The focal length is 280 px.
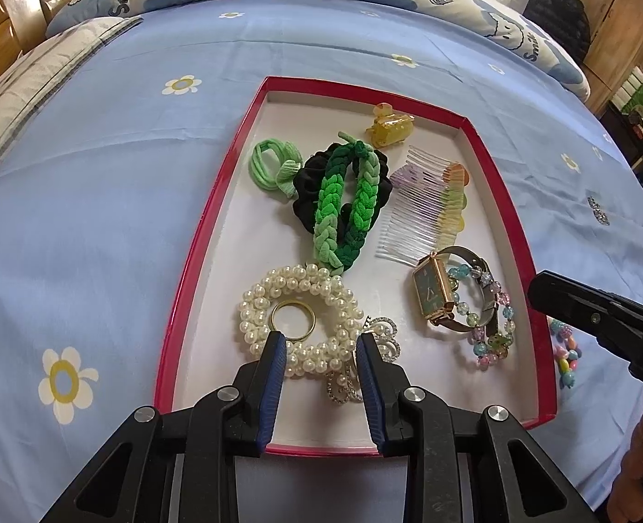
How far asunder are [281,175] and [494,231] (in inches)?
6.69

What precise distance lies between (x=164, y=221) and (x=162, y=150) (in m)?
0.08

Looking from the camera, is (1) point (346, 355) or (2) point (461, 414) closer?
(2) point (461, 414)

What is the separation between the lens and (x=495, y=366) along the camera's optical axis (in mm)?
147

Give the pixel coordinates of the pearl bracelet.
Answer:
(296, 320)

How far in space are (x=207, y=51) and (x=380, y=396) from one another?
42.9 centimetres

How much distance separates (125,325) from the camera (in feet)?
0.42

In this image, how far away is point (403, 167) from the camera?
0.20m

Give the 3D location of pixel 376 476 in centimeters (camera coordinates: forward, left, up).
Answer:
(10.8, -2.7, -10.5)

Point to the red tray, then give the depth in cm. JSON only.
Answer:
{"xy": [186, 284], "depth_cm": 12.4}

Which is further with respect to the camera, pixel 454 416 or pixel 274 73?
pixel 274 73

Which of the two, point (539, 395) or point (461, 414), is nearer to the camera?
point (461, 414)

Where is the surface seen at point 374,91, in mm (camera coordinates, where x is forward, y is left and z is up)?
(240, -51, 166)

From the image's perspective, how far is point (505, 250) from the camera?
18.5 cm

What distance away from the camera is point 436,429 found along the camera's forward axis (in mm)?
61

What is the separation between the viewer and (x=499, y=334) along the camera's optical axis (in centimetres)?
14.7

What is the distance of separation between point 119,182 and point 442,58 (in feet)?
1.75

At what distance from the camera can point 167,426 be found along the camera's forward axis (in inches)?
2.53

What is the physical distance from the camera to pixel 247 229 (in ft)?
0.56
